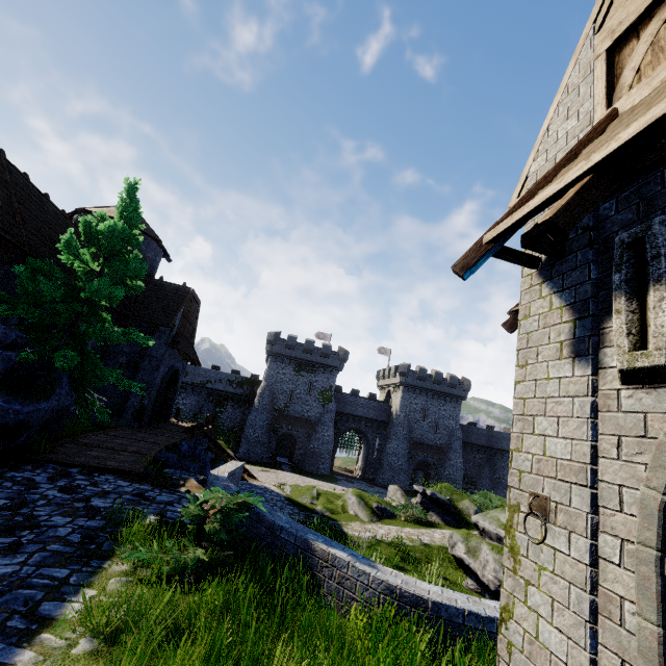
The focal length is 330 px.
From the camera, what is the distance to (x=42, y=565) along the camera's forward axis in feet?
14.6

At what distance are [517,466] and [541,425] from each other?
0.53m

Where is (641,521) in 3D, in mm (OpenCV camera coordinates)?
(1953, 1195, 2107)

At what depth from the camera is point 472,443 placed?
51.1m

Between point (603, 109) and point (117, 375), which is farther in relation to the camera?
point (117, 375)

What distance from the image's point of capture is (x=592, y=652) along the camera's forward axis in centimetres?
241

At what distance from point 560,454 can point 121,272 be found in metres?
12.8

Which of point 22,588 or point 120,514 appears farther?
point 120,514

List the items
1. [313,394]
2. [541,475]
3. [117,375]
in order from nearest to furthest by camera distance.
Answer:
[541,475]
[117,375]
[313,394]

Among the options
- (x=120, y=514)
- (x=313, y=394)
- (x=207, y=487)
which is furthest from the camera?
(x=313, y=394)

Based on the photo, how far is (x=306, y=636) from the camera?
3.82 meters

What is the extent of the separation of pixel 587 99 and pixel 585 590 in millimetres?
4866

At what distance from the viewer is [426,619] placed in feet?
14.3

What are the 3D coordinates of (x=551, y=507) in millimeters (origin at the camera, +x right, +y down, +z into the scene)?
(1951, 1560, 2980)

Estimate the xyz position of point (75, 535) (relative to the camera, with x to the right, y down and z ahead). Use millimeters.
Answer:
(-4193, 3295, 5422)

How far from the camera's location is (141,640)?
338 centimetres

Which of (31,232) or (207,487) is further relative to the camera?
(31,232)

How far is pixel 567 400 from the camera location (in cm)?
308

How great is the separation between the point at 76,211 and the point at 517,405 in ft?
83.1

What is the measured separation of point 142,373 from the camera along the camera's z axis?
1905cm

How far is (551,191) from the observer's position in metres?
2.82

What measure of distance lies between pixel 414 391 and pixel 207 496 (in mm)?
46901

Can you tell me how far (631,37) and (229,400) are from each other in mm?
48398
